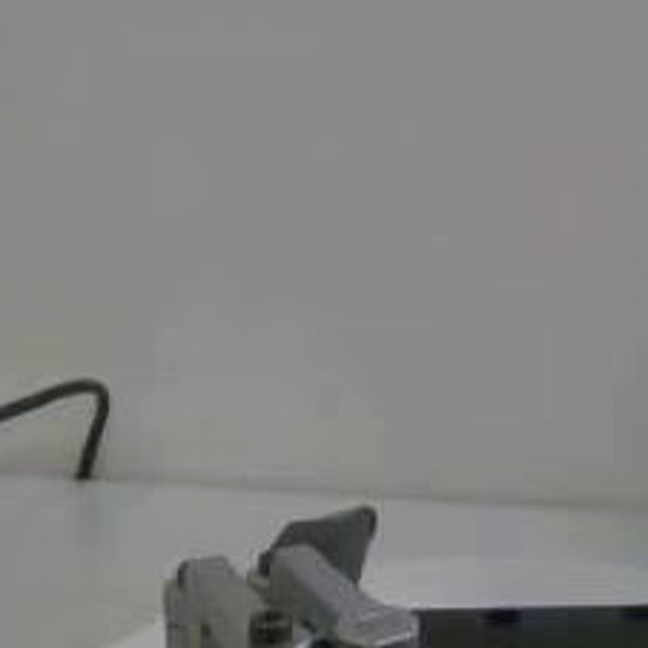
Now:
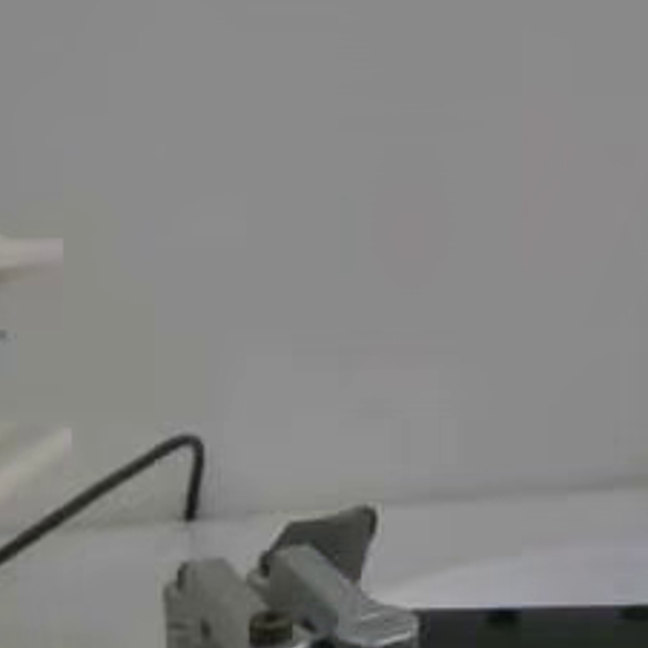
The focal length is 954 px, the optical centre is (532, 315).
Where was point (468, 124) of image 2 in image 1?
[453, 93]
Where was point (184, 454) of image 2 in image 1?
[85, 402]
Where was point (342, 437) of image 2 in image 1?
[265, 410]
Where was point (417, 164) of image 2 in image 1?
[391, 127]
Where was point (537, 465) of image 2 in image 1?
[473, 471]
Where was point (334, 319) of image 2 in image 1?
[275, 281]
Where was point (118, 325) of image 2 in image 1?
[36, 252]
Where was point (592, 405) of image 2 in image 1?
[541, 415]
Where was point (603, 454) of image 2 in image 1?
[545, 469]
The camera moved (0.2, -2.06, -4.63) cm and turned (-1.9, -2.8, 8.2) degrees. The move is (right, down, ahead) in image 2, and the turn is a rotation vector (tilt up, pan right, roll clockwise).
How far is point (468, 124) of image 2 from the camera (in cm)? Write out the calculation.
In image 1: (453, 93)
Lens distortion: small
Without the rotation = (453, 93) rotated by (1.9, 2.8, -8.2) degrees = (466, 71)
Disparity in y = 71 - 124 = -53 px
Pixels from centre = 71 - 315 = -244 px
Depth = (focal length * move down - pixels from centre * move ahead) / disparity = (954 * (-2.06) - (-244) * (-4.63)) / (-53) = (-1965.24 - 1129.72) / (-53) = -3094.96 / (-53) = 58.4 cm
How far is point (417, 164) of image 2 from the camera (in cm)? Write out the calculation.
In image 1: (391, 127)
Lens distortion: small
Without the rotation = (391, 127) rotated by (1.9, 2.8, -8.2) degrees = (410, 114)
Disparity in y = 114 - 164 = -50 px
Pixels from centre = 114 - 315 = -201 px
Depth = (focal length * move down - pixels from centre * move ahead) / disparity = (954 * (-2.06) - (-201) * (-4.63)) / (-50) = (-1965.24 - 930.63) / (-50) = -2895.87 / (-50) = 57.9 cm
